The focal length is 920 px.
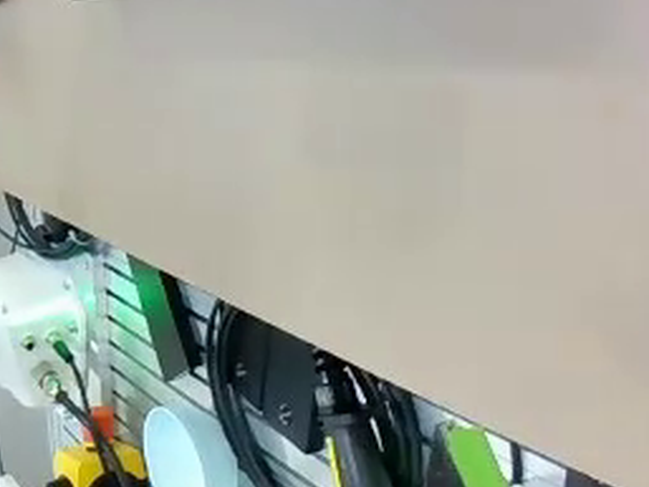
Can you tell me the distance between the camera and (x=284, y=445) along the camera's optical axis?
2.343 feet

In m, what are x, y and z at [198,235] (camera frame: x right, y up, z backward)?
(-0.065, 0.004, -0.472)

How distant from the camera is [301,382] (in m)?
0.66

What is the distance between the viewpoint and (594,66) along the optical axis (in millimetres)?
259

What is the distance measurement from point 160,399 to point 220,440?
0.511 feet

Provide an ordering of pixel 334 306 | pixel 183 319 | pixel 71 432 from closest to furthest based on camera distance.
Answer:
pixel 334 306, pixel 183 319, pixel 71 432

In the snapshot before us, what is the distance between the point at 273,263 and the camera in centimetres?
42.0

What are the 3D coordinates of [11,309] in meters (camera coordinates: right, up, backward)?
(-0.339, -0.074, -0.957)

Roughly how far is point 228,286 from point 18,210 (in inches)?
26.12

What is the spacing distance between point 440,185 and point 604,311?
0.258 feet

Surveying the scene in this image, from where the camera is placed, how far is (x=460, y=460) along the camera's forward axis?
0.13 meters

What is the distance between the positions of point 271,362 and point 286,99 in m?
0.34

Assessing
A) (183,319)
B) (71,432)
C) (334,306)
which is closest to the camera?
(334,306)

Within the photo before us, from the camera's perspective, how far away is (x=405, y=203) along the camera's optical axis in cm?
34.0

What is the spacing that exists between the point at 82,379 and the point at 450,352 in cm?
73.6

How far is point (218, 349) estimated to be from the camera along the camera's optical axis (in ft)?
2.42

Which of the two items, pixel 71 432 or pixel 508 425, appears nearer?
pixel 508 425

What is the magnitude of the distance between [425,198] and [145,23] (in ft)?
0.73

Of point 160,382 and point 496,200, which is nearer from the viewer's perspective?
point 496,200

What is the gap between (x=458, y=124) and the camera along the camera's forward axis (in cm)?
31.0

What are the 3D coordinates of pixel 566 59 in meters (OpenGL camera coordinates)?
(0.074, 0.054, -0.267)

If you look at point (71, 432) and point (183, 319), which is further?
point (71, 432)

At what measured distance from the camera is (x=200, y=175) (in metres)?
0.46
